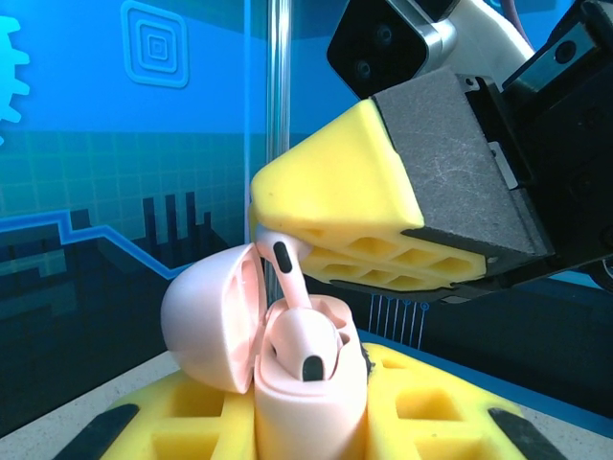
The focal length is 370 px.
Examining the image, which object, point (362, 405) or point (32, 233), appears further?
point (32, 233)

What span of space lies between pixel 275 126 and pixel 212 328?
79.5cm

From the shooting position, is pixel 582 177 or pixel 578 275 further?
pixel 578 275

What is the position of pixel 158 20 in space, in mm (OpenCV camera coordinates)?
(-235, -331, 586)

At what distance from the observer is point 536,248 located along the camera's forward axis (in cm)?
9.4

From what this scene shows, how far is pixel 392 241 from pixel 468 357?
713 mm

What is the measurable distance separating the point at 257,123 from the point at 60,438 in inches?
25.07

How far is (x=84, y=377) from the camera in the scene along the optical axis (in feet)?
1.915

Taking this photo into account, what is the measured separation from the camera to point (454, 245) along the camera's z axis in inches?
3.38

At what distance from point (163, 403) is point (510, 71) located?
14.4cm

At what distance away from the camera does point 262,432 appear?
0.060m

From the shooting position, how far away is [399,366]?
0.074 m

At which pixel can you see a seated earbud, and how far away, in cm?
(305, 347), 6.2 cm

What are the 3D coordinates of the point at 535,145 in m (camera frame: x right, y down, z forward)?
(0.068, -0.025, 0.109)

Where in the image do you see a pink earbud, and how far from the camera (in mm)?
(282, 259), 88 mm

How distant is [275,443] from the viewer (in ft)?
0.194

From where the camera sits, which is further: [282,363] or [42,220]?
[42,220]

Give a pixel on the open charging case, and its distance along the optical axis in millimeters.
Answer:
(297, 398), 57 millimeters

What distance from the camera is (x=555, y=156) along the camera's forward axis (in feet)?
0.341

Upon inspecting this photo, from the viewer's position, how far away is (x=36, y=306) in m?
0.513
